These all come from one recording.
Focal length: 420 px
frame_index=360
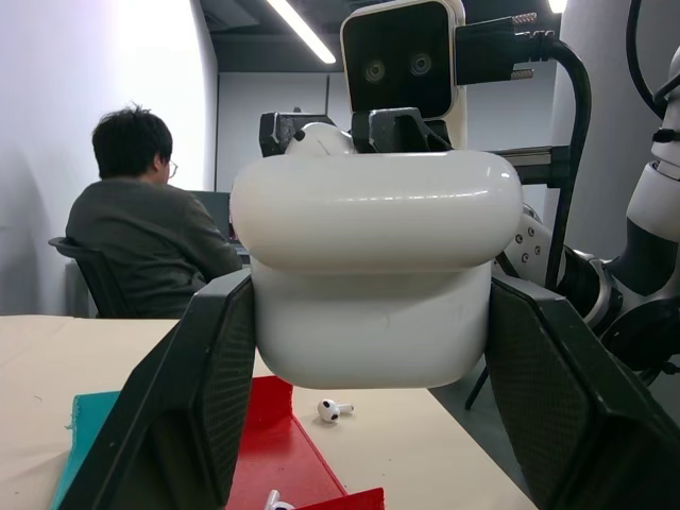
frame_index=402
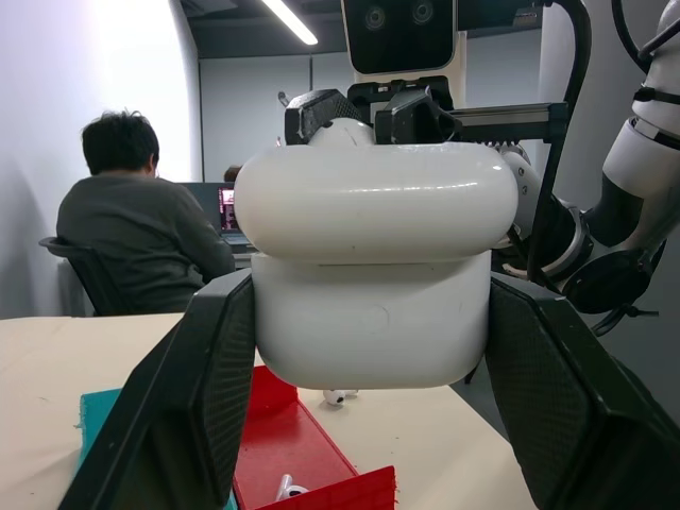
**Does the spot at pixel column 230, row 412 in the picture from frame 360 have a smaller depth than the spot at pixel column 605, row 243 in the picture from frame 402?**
yes

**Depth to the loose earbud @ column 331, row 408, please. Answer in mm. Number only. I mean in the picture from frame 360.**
399

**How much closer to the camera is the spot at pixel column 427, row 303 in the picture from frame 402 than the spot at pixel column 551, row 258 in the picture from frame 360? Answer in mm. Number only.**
136

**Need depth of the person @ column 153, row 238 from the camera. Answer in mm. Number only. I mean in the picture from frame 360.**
960

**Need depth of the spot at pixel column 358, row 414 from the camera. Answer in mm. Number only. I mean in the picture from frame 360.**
429

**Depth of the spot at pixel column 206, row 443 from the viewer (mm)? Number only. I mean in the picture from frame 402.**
62

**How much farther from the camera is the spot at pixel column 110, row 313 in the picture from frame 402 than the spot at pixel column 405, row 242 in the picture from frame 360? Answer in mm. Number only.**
859

